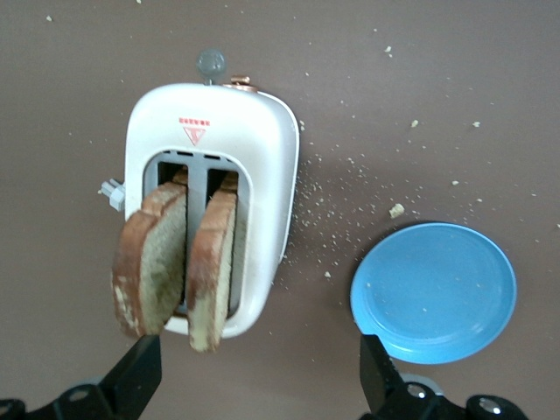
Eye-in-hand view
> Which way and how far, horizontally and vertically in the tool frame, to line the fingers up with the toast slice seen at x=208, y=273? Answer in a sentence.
It's 0.035 meters left and 0.022 meters up in the gripper's frame.
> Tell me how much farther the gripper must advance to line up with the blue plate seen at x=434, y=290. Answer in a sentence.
It's 0.271 meters.
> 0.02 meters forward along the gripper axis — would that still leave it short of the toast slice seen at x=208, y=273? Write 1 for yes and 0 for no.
1
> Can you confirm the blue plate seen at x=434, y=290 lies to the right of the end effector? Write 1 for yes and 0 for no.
1
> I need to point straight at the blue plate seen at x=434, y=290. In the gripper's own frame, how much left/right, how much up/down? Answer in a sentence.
The alignment correction needed for the blue plate seen at x=434, y=290 in gripper coordinates is 0.207 meters right and 0.062 meters down.
